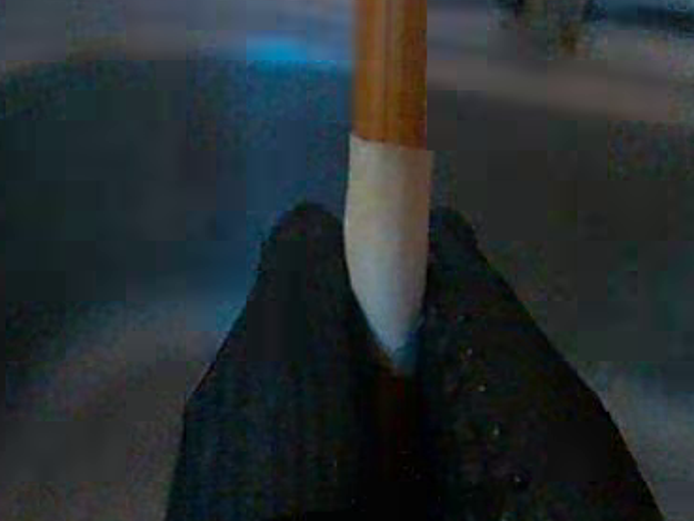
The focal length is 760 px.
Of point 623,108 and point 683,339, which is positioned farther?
point 683,339

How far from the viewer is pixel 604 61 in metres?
0.357

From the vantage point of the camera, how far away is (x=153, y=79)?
0.328m

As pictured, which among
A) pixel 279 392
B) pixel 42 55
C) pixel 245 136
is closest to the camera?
pixel 279 392

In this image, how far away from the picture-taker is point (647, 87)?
0.343 metres

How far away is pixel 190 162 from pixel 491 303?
0.296 metres

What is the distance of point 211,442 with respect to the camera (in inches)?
2.43

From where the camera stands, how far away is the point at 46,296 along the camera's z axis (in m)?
0.342

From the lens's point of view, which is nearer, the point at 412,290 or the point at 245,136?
the point at 412,290

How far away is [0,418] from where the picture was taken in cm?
33.1

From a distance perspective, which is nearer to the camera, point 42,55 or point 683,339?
point 42,55

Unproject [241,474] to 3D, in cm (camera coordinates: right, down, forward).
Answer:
(-0.8, 1.6, 5.9)

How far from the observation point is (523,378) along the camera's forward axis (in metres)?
0.066

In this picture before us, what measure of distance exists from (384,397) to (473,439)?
0.042 feet

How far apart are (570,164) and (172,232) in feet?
0.630

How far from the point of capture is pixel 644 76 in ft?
1.149

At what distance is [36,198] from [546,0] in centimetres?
23.7

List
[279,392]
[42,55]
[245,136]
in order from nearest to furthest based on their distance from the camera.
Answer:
[279,392], [42,55], [245,136]

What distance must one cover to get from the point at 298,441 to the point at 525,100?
11.79 inches

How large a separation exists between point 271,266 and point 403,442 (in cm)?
2.2

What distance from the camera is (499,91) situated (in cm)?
33.4

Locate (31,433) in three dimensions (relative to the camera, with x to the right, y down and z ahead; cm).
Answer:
(-14.4, 7.9, 34.2)

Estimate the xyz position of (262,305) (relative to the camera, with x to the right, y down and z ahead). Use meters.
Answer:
(-0.008, 0.004, 0.072)
